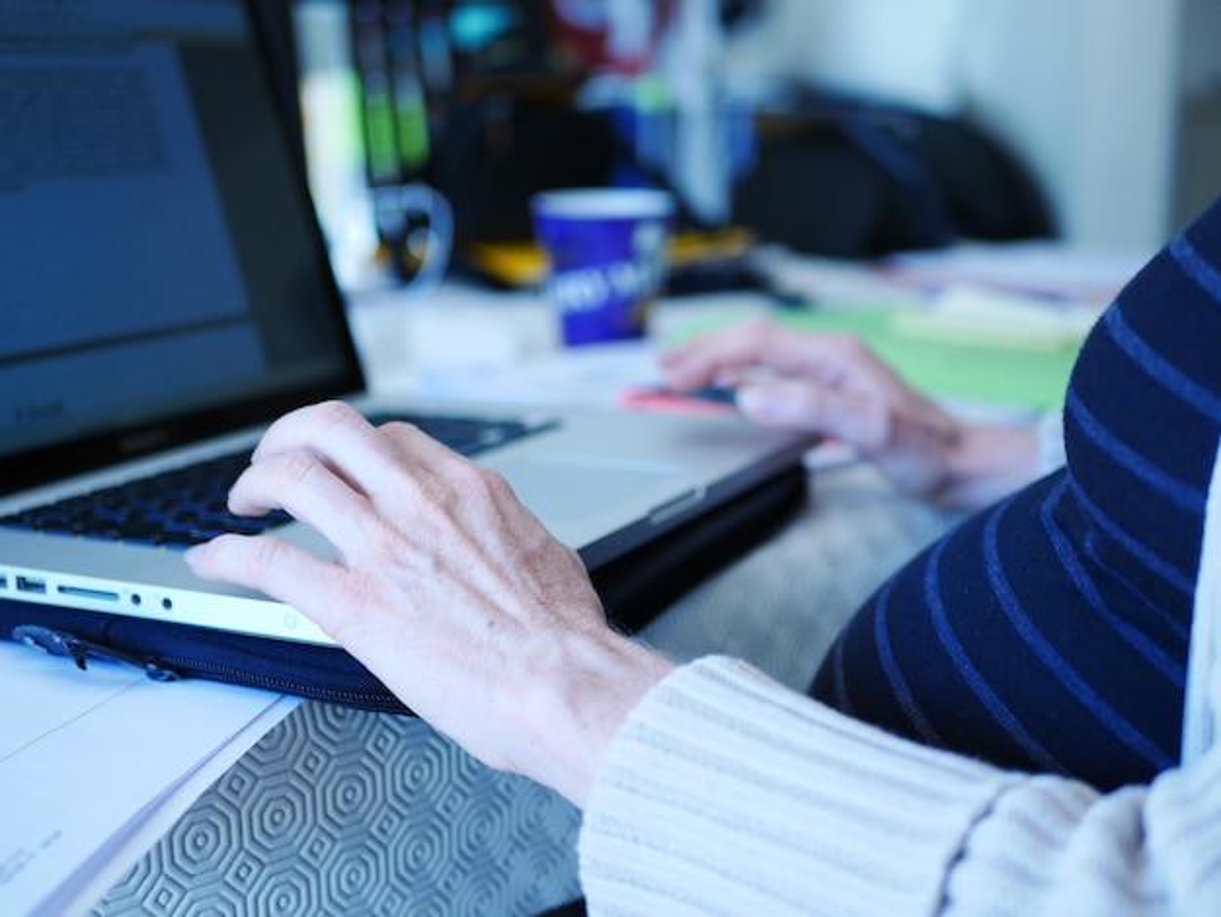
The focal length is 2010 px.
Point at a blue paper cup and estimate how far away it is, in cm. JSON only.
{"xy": [603, 258], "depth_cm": 122.3}
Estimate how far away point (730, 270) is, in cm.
146.2
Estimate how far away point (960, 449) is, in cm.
98.9
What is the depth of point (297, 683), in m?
0.713
